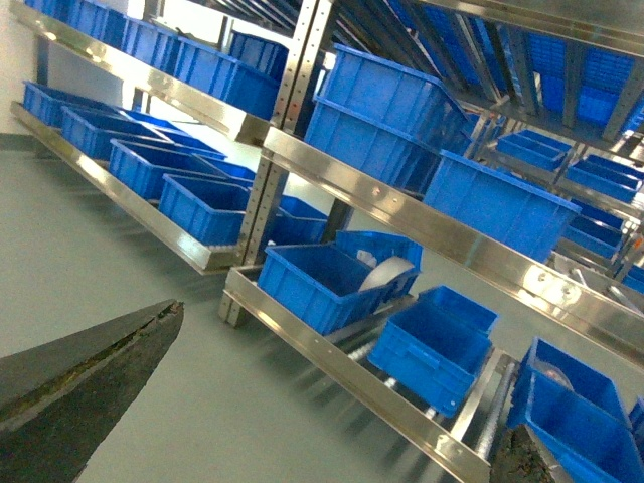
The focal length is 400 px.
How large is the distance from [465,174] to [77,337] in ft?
3.652

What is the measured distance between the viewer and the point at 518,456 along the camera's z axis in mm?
86

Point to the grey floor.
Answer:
(122, 273)

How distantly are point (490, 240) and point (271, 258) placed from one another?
0.769m

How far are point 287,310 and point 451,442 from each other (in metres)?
0.623

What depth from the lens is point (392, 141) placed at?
122.9 centimetres

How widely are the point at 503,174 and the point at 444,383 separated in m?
0.591

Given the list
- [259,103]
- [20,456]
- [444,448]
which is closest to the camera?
[20,456]

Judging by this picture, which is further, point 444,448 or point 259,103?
point 259,103

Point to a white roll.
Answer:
(387, 273)

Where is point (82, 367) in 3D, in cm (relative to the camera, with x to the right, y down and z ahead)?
(-4.5, 2.1, 7.2)

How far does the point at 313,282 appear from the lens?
52.29 inches

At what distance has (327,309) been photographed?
134.6 cm

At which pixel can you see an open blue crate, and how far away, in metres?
[313, 287], 1.350 metres

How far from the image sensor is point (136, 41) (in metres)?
1.882

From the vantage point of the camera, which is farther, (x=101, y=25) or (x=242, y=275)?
(x=101, y=25)

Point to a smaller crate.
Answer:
[433, 343]

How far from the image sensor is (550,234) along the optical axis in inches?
38.27

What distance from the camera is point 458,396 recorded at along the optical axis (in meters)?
1.105

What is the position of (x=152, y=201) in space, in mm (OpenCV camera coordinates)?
(-780, -212, 1742)

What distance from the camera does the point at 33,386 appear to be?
6.4cm
